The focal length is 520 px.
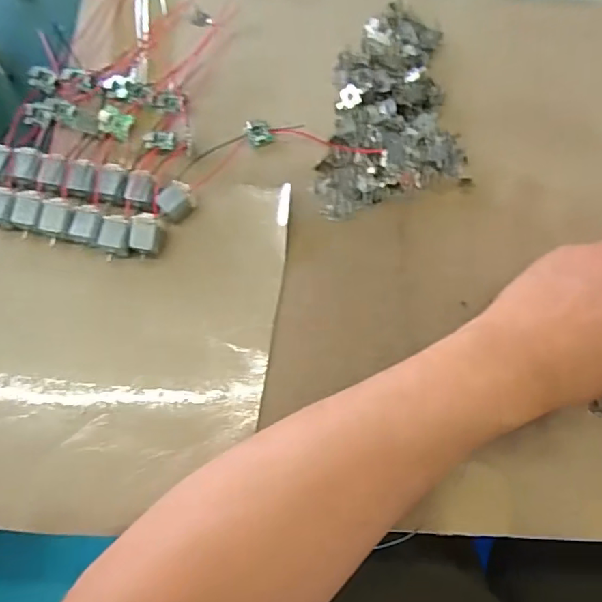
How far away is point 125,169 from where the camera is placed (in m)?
0.38

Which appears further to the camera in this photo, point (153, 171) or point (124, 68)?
point (124, 68)

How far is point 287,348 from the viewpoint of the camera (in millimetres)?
336

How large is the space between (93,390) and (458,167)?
0.29 m

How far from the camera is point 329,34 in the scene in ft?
1.38

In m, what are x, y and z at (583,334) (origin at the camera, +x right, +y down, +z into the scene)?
(0.144, 0.018, 0.250)

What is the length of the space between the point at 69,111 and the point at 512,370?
34.4 cm

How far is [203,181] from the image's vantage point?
37.8cm

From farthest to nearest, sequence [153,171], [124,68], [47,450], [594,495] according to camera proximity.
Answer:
[124,68], [153,171], [47,450], [594,495]

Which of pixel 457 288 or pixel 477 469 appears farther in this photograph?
pixel 457 288

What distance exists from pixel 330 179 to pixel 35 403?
0.24 meters

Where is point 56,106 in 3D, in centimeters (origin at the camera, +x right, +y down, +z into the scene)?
(-16.6, -13.1, 39.9)

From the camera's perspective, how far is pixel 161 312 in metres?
0.36

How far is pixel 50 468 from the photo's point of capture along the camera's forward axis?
0.32 m

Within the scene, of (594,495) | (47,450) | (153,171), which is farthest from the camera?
(153,171)

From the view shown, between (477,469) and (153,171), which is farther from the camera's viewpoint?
(153,171)

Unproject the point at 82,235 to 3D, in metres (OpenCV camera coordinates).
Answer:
(-0.138, -0.039, 0.361)

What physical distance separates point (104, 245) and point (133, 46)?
167 millimetres

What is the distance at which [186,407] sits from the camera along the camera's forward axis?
33.0cm

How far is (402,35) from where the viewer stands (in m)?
0.41

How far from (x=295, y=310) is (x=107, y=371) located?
125mm

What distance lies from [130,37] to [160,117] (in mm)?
77

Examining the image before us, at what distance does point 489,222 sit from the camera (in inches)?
14.08
